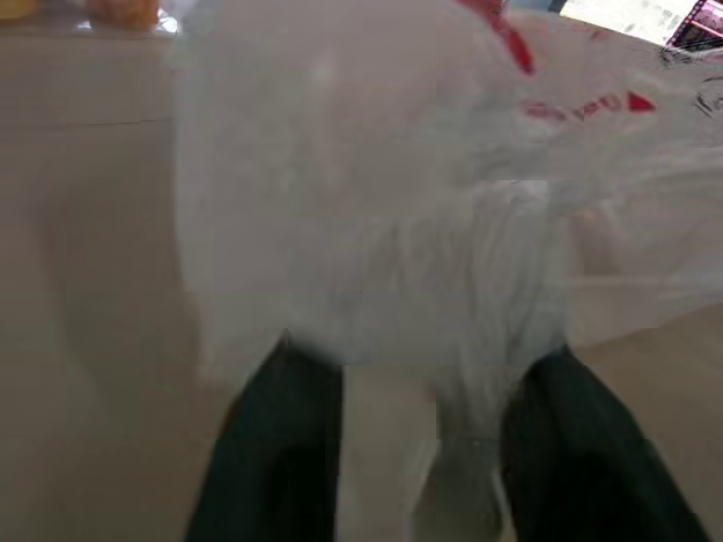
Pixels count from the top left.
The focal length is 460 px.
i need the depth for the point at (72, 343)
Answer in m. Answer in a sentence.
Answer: The camera sees the point at (72, 343) at a depth of 0.134 m.
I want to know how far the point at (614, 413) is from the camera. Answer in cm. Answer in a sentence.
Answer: The camera sees the point at (614, 413) at a depth of 6.6 cm.
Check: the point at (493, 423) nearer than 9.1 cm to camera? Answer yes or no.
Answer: yes
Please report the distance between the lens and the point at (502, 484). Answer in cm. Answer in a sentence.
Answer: From the viewpoint of this photo, the point at (502, 484) is 6.9 cm away.
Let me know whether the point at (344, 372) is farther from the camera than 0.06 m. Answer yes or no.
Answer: yes
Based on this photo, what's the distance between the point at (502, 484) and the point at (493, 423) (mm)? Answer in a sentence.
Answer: Measured point to point, the point at (502, 484) and the point at (493, 423) are 10 mm apart.
